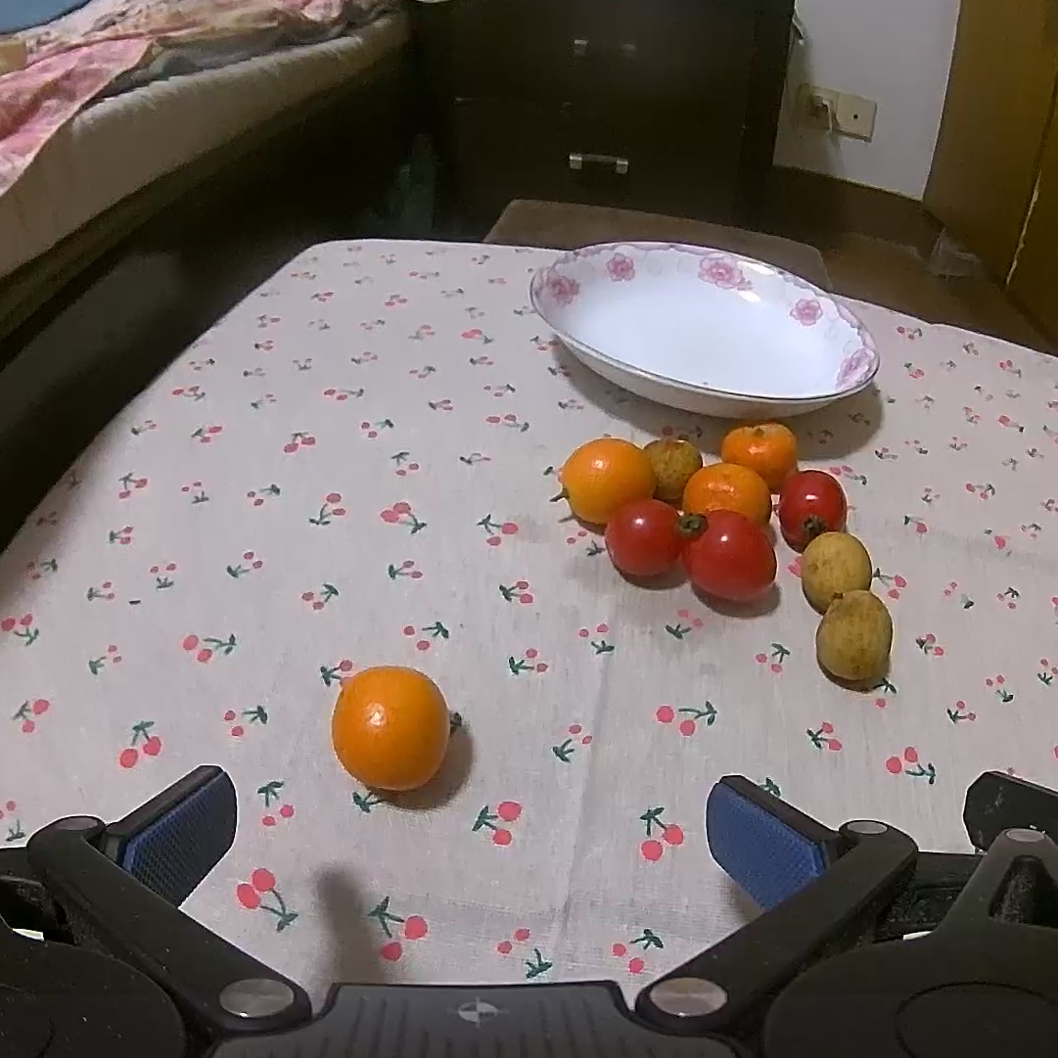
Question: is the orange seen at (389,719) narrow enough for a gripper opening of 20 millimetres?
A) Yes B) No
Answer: B) No

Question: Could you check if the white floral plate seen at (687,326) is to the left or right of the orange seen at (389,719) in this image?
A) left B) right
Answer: B) right

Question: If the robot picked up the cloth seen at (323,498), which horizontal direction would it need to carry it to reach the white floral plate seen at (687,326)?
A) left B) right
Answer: B) right

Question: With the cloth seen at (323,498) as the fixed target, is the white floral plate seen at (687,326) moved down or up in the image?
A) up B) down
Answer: B) down

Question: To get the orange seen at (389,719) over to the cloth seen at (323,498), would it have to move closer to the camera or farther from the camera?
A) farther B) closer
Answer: A) farther

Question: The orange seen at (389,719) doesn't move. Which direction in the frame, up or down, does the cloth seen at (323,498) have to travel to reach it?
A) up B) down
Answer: B) down

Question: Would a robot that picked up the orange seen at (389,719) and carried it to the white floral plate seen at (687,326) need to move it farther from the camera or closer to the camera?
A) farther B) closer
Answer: A) farther

